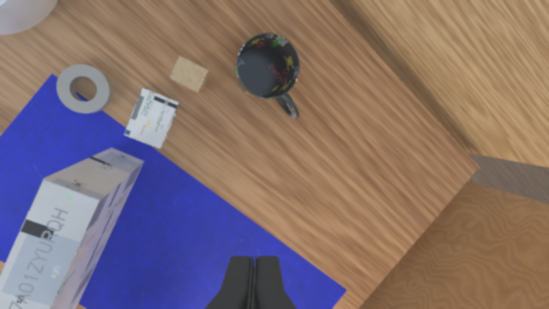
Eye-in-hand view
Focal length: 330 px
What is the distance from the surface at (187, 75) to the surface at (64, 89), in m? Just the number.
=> 0.18
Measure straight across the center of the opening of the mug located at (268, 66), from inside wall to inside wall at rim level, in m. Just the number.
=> 0.08
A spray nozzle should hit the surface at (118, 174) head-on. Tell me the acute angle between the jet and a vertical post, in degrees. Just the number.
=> 90
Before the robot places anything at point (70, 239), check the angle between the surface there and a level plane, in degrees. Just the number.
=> 0
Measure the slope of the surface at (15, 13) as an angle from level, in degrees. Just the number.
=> 88
